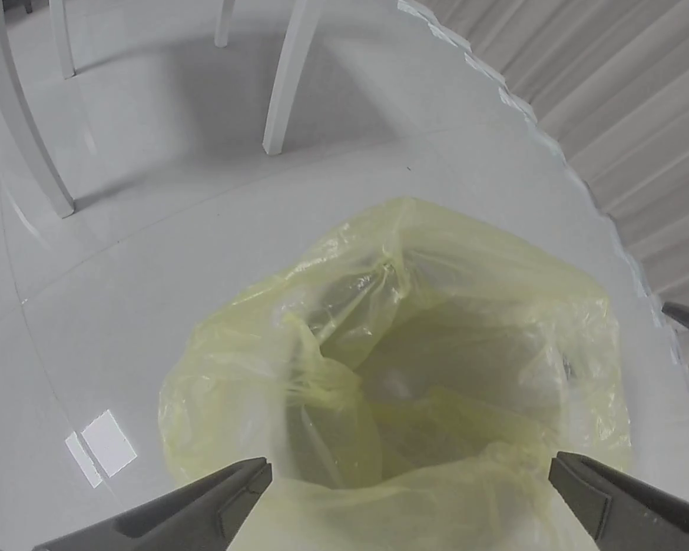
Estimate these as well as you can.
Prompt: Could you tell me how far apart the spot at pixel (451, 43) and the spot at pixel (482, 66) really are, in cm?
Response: 17.6 cm or so.

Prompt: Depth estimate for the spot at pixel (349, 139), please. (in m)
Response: Estimated at 0.595 m.

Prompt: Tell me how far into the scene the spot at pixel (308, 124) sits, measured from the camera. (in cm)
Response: That's 57.7 cm.

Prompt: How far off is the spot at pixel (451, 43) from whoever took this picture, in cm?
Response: It's roughly 109.2 cm from the lens.

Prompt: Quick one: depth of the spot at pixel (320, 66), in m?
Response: 0.679 m or so.

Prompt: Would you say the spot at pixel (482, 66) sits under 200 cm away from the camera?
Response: yes

